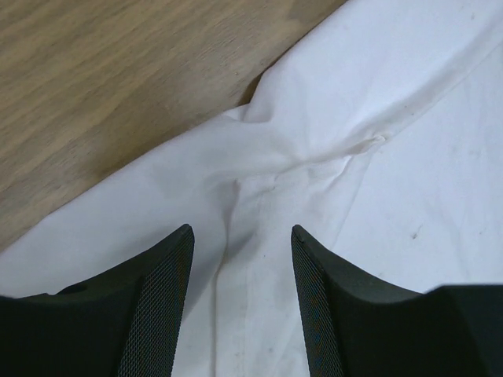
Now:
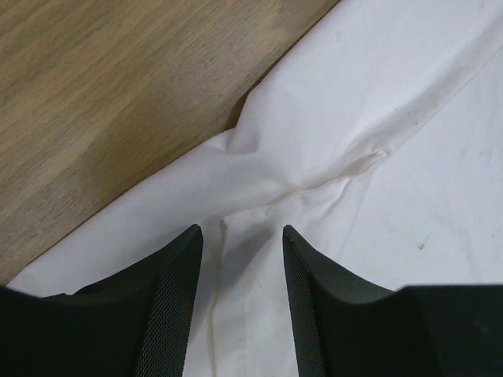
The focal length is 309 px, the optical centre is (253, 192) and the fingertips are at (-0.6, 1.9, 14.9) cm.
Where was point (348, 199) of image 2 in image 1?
[349, 176]
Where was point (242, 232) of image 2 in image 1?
[253, 194]
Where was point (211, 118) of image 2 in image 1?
[227, 93]
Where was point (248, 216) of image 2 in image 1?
[259, 180]
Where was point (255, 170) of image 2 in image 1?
[266, 141]
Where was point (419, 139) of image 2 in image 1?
[415, 129]
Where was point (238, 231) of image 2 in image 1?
[250, 192]
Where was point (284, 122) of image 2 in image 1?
[295, 101]
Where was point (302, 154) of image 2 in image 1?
[309, 131]
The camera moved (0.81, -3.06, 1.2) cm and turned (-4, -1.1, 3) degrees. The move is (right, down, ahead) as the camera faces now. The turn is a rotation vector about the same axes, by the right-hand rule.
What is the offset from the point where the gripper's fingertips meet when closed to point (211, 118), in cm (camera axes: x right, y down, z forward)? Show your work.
In image 1: (227, 93)
Lens distortion: small
Corrected for the turn = (227, 93) rotated by (4, 1.1, -3) degrees = (227, 70)
Disparity in y = 70 − 118 = -48 px
Pixels from centre = 70 − 192 = -122 px
Depth = (focal length × move down − pixels from centre × move ahead) / disparity = (309 × (-3.06) − (-122) × 1.2) / (-48) = (-945.54 − (-146.4)) / (-48) = -799.14 / (-48) = 16.6 cm
Right of the camera = (x − centre x) × depth / focal length = (211 − 253) × 16.6 / 309 = -2.3 cm
Down from the camera = (y − centre y) × depth / focal length = (118 − 192) × 16.6 / 309 = -4.0 cm
Offset = (right, down, depth) − fingertips = (-2.3, -4.0, 16.6) − (-0.6, 1.9, 14.9) = (-1.7, -5.9, 1.7) cm
Between the fingers? no
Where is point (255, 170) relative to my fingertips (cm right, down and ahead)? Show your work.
In image 1: (266, 141)
Lens distortion: small
Corrected for the turn = (266, 141) rotated by (4, 1.1, -3) degrees = (269, 118)
Disparity in y = 118 − 170 = -52 px
Pixels from centre = 118 − 192 = -74 px
Depth = (focal length × move down − pixels from centre × move ahead) / disparity = (309 × (-3.06) − (-74) × 1.2) / (-52) = (-945.54 − (-88.8)) / (-52) = -856.74 / (-52) = 16.5 cm
Right of the camera = (x − centre x) × depth / focal length = (255 − 253) × 16.5 / 309 = 0.1 cm
Down from the camera = (y − centre y) × depth / focal length = (170 − 192) × 16.5 / 309 = -1.2 cm
Offset = (right, down, depth) − fingertips = (0.1, -1.2, 16.5) − (-0.6, 1.9, 14.9) = (0.7, -3.1, 1.6) cm
Between the fingers? no
